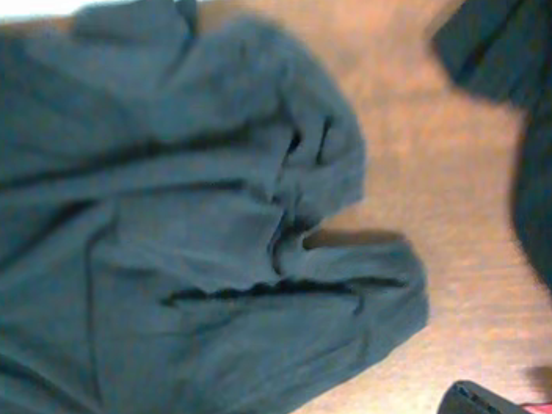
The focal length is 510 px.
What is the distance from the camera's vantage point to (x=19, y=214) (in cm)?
39.0

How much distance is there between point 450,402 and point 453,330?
30.9 centimetres

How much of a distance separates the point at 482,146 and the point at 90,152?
30.2 centimetres

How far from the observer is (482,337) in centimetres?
38.5

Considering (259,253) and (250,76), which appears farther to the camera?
(250,76)

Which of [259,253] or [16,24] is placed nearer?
[259,253]

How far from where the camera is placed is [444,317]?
38.6cm

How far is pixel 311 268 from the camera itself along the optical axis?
1.256 ft

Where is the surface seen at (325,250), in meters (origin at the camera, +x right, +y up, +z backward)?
(0.035, -0.032, -0.386)

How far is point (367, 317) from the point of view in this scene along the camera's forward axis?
37.3 cm

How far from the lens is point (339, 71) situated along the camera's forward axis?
0.412 m

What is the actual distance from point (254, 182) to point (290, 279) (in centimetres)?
7.8

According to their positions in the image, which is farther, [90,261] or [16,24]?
[16,24]

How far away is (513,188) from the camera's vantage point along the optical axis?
401mm

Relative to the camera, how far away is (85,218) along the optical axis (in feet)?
1.268

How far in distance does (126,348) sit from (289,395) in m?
0.126

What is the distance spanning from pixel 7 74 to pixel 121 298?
216 mm

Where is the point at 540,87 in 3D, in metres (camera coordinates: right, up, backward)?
(0.191, 0.088, -0.405)

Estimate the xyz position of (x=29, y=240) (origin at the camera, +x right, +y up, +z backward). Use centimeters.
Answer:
(-19.9, -2.7, -38.7)

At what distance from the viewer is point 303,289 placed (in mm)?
386

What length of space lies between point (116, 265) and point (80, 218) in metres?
0.048
